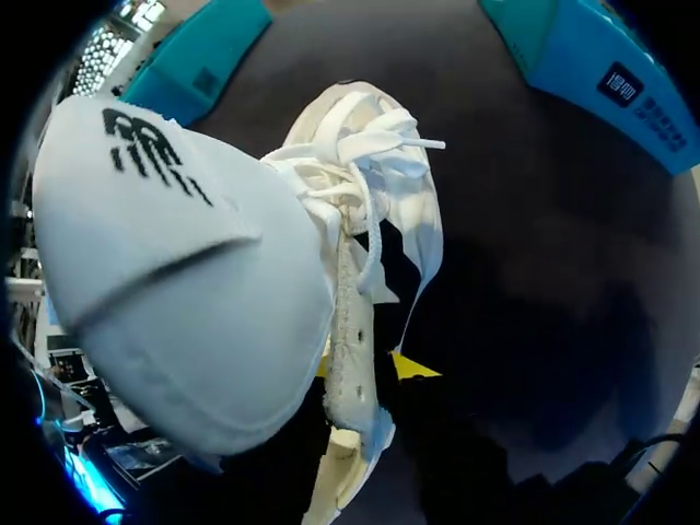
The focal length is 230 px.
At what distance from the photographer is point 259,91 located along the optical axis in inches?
8.06

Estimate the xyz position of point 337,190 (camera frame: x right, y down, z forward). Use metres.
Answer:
(-0.010, -0.030, 0.084)

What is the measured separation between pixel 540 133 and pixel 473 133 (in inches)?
2.92

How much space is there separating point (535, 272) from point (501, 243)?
1.46 inches

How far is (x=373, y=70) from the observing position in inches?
6.81

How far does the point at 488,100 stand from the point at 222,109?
12.95 inches

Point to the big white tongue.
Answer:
(165, 275)

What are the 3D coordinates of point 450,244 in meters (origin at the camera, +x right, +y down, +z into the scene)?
(0.061, -0.017, 0.156)

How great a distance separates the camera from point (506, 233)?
0.147 meters

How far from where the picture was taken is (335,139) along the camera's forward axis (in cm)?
8.4

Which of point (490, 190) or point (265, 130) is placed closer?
point (490, 190)

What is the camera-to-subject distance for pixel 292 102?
19.1 centimetres

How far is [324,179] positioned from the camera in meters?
0.088

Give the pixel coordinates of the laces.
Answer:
(366, 143)

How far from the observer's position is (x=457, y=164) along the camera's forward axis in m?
0.156

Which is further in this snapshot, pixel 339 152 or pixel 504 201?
pixel 504 201

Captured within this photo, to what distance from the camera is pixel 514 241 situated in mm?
145

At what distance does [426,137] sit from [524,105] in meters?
0.119

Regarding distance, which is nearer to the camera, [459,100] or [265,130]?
[459,100]
